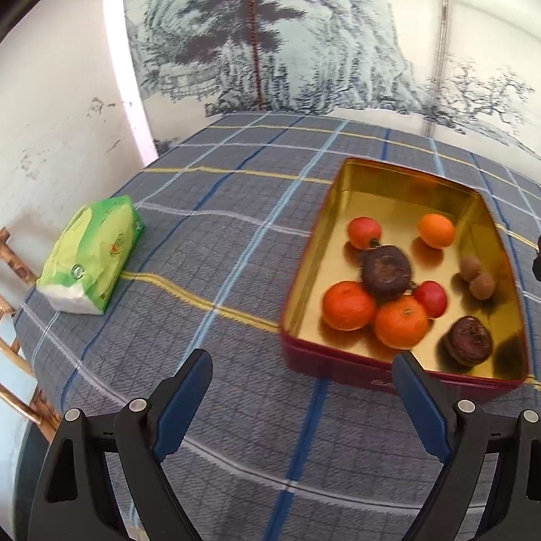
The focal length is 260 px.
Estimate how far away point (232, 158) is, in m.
0.384
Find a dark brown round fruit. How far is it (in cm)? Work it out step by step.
Location: (386, 267)
Edge pixels: (386, 245), (386, 301)
Size in pixels = 301 - 245 = 56 px
Physical size ≈ 3.9 cm
Distance = focal length · physical size / size in pixels = 260 · 3.9 / 56 = 18.1 cm
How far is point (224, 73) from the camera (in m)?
0.548
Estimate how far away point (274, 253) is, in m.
0.245
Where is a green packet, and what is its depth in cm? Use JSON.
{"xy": [83, 265], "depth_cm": 18.4}
